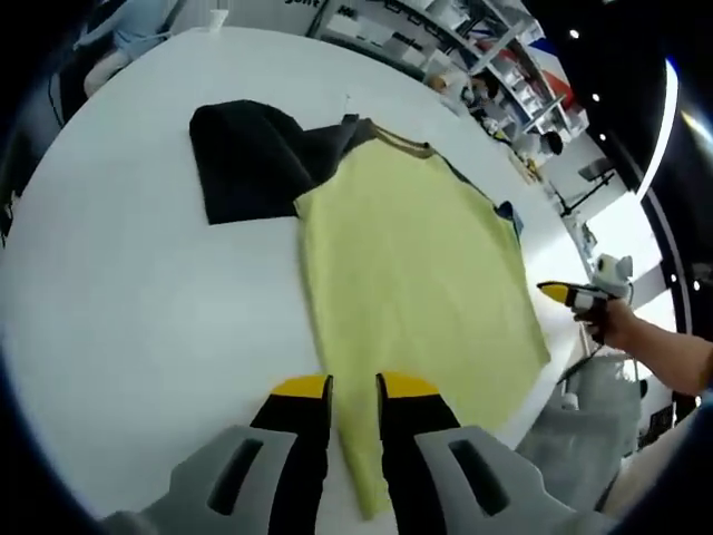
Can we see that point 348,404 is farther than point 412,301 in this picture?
No

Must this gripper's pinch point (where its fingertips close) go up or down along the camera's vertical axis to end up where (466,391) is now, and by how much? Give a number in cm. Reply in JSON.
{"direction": "down", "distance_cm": 6.6}

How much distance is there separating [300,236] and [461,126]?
807mm

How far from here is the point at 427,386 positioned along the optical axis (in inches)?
3.38

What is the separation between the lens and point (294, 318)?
0.491 ft

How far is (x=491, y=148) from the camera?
30.96 inches

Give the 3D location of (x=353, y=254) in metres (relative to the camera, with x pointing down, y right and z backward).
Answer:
(-0.010, -0.005, -0.189)

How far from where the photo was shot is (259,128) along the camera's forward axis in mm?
159

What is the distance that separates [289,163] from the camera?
0.173 m

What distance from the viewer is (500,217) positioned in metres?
0.343

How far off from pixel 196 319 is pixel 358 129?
284mm

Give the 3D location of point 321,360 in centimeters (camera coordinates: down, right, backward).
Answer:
(6.1, -2.6, -14.5)

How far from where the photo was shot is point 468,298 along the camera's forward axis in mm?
240

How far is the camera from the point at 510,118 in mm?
2275

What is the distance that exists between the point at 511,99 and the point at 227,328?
4.139 meters

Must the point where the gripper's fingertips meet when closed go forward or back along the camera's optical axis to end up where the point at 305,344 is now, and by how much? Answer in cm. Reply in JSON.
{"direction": "forward", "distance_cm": 2.1}

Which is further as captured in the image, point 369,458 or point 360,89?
point 360,89

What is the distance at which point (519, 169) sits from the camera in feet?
3.080

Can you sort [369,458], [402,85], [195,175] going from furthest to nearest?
[402,85]
[195,175]
[369,458]

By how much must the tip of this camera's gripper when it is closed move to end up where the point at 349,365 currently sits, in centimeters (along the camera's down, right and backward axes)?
(1.5, -0.5, -2.5)

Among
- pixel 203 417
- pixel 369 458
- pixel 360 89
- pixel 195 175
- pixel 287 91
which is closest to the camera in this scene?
pixel 203 417

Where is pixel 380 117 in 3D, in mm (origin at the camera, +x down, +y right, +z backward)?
(-263, 35, -356)

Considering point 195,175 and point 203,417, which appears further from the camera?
point 195,175

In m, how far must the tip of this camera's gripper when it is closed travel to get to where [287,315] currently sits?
0.054

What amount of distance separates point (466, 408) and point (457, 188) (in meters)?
0.317

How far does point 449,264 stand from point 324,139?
0.182m

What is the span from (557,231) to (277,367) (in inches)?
52.02
